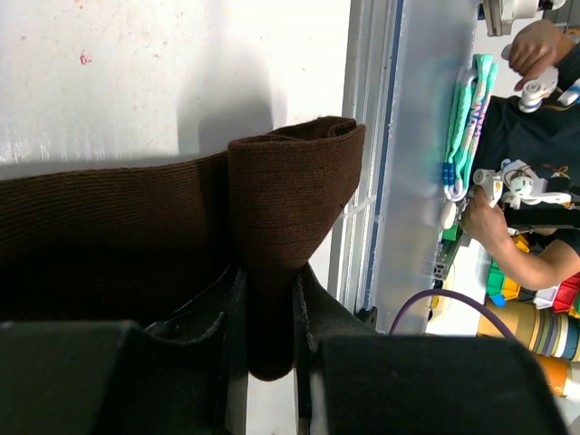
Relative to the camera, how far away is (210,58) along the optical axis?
119 mm

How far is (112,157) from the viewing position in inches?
3.75

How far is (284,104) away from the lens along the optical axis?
161 millimetres

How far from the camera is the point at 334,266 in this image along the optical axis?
0.251m

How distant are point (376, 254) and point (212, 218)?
0.225 meters

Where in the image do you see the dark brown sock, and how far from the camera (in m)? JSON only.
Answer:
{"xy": [290, 208], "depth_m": 0.117}

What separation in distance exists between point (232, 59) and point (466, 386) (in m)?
0.126

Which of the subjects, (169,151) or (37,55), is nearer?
(37,55)

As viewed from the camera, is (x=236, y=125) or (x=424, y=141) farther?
(x=424, y=141)

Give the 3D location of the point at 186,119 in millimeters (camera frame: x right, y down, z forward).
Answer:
(-33, -33, 115)

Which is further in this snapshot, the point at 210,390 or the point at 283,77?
the point at 283,77

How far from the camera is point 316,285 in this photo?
106 millimetres

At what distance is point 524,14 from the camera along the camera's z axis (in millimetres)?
788

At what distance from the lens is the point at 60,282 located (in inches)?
3.48

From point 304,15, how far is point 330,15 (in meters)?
0.027

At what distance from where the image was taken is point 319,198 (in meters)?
0.121

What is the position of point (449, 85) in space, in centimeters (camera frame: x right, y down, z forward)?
(23.0, -19.3, 50.5)
